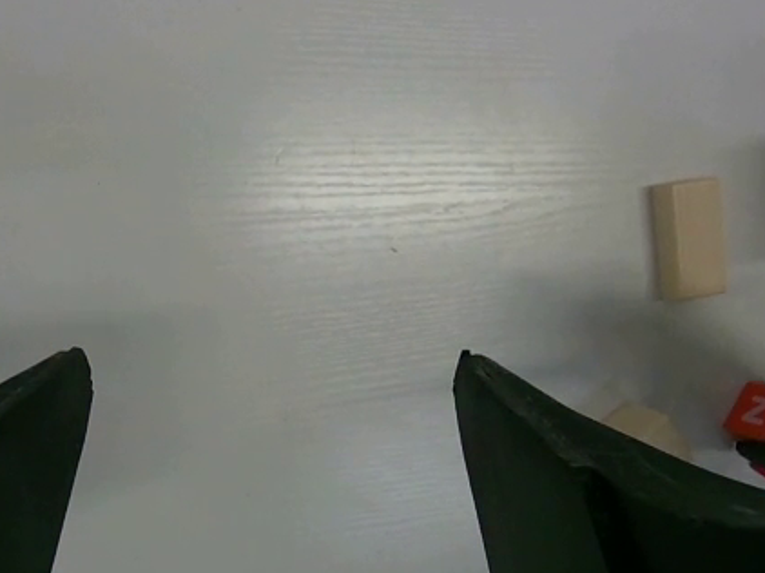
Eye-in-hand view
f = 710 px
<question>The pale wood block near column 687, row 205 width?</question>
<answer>approximately 3.4 centimeters</answer>
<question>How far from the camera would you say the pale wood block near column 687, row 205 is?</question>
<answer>approximately 35.2 centimeters</answer>
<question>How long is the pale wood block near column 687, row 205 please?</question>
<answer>approximately 5.8 centimeters</answer>
